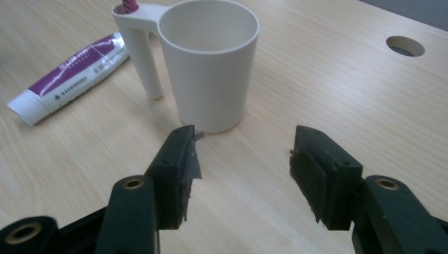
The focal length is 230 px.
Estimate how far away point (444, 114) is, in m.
0.252
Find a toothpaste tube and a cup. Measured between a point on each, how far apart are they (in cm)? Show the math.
Toothpaste tube: at (92, 64), depth ≈ 25.6 cm
Cup: at (207, 30), depth ≈ 20.9 cm
Gap across the image ≈ 13.4 cm
Depth gap = 25.6 - 20.9 = 4.7 cm
Straight-line distance = sqrt(gap across the image^2 + depth gap^2) = sqrt(13.4^2 + 4.7^2) = 14.2 cm
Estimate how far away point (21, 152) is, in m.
0.214
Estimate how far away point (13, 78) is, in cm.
26.8
